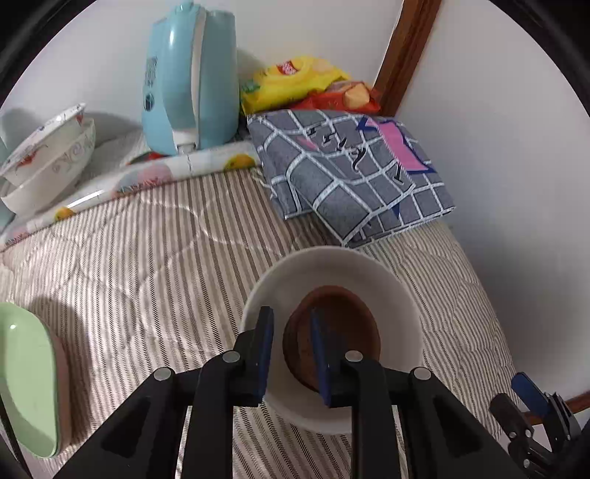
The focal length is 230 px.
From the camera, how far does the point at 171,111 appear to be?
167 millimetres

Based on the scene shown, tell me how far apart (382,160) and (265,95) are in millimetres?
194

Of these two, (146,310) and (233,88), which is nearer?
(146,310)

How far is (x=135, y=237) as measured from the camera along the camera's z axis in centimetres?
19.5

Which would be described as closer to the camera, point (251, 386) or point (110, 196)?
point (251, 386)

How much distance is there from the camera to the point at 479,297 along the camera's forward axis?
0.794 feet

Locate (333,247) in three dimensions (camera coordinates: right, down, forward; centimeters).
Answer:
(2.9, -0.6, 15.5)

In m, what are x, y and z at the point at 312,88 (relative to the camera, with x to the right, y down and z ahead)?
(0.032, -0.257, 0.278)

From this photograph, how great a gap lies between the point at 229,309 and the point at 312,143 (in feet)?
0.64

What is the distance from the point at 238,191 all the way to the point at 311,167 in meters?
0.10

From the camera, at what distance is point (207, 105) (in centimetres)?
21.4

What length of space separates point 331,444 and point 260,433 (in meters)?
0.06

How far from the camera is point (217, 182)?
25.1cm

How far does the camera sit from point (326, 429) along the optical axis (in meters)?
0.10

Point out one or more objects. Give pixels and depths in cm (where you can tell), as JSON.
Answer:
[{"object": "brown bowl", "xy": [341, 332]}, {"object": "folded checked cloth", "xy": [354, 177], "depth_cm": 24.1}, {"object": "white bowl", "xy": [325, 265], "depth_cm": 15.9}, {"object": "green plate", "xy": [26, 376]}, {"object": "striped quilt", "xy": [148, 265], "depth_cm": 18.3}, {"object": "blue kettle", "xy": [188, 77], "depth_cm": 13.9}]

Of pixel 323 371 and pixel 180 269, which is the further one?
pixel 180 269

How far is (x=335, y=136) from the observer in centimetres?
24.8

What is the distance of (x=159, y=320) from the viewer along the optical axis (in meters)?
0.16
